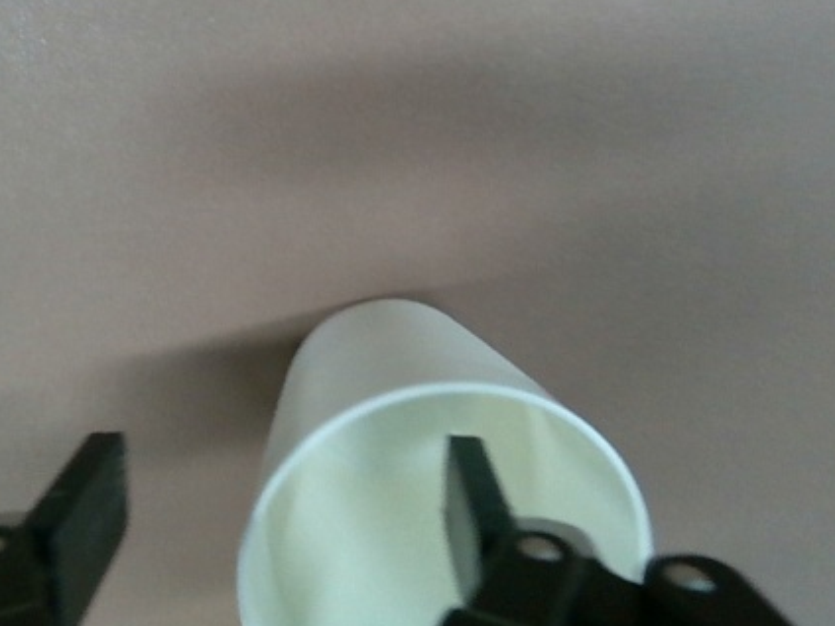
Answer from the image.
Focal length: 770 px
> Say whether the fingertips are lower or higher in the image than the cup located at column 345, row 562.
The fingertips are higher in the image.
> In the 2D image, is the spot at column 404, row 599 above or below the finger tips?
In the 2D image, the spot at column 404, row 599 is below the finger tips.
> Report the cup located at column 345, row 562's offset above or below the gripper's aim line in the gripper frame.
The gripper's vertical error to the cup located at column 345, row 562, expressed in its own frame, is 3 centimeters down.
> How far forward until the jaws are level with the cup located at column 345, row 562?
In the pointing direction, the distance still to close between the jaws and the cup located at column 345, row 562 is 2 centimeters.
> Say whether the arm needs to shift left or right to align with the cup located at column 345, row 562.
For alignment with the cup located at column 345, row 562, the direction of travel is right.
